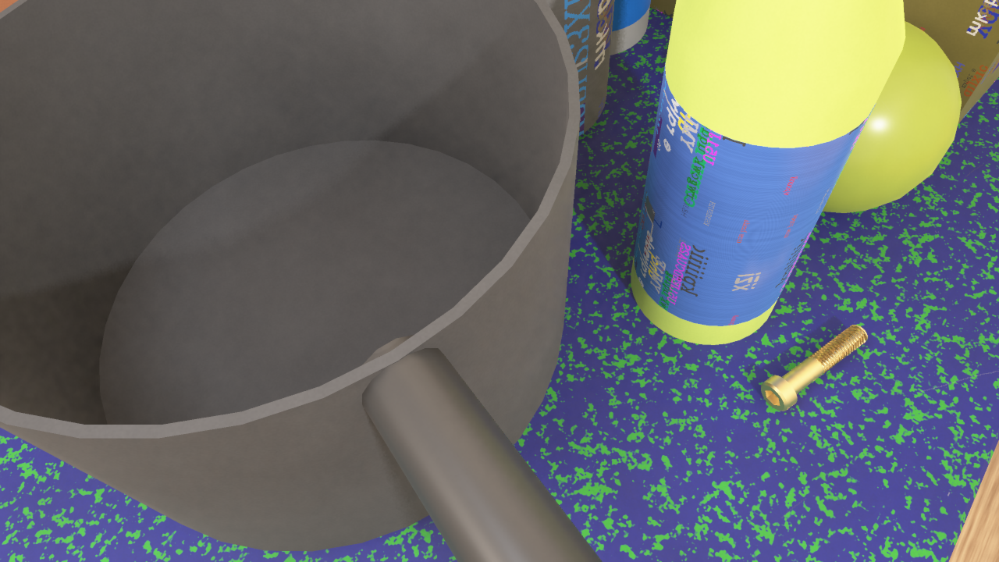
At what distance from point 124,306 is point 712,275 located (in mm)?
239

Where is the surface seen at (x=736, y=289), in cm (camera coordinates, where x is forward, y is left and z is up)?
(24.7, -8.2, -0.3)

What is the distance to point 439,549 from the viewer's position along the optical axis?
246 millimetres

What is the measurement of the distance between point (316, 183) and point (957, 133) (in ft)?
0.98

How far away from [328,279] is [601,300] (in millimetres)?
115

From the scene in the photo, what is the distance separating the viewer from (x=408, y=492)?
0.22 m

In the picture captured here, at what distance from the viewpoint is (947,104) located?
0.856 feet

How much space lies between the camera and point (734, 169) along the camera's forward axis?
0.20m

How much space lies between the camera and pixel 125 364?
0.946 ft

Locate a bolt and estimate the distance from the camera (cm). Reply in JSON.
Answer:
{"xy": [811, 368], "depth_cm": 26.3}

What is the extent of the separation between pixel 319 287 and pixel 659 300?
0.14m

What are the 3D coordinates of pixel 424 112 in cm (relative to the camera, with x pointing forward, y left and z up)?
(32.3, 3.4, 7.6)

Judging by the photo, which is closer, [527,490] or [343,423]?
[527,490]

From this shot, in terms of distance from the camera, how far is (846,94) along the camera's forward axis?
0.18 m

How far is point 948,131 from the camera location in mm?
265

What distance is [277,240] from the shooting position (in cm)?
31.8

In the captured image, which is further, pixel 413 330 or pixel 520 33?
pixel 413 330

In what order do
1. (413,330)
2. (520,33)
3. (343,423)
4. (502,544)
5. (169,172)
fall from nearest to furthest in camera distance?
1. (502,544)
2. (343,423)
3. (520,33)
4. (413,330)
5. (169,172)
